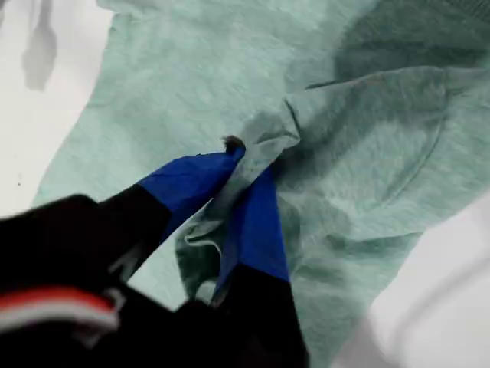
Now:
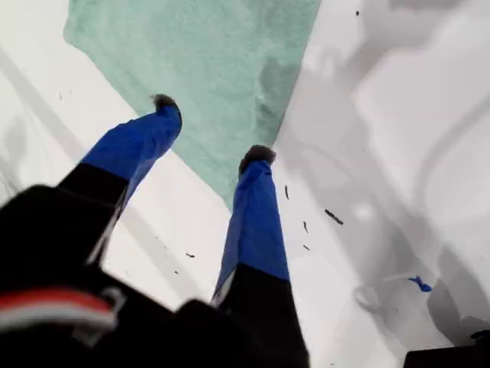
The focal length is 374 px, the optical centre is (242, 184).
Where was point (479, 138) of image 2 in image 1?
out of view
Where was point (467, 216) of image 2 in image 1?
out of view
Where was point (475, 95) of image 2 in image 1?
out of view
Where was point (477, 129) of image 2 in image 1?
out of view
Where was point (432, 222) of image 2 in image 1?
out of view
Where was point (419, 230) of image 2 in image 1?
out of view
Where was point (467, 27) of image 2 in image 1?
out of view
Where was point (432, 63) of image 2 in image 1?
out of view
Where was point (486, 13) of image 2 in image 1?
out of view
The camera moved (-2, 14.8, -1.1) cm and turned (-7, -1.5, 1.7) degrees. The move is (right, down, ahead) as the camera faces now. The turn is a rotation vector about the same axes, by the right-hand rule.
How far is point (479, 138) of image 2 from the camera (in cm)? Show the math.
In image 1: out of view, so can't triangulate
Estimated depth ≈ 18.6 cm
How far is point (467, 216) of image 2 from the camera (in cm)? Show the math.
In image 1: out of view, so can't triangulate
Estimated depth ≈ 19.9 cm
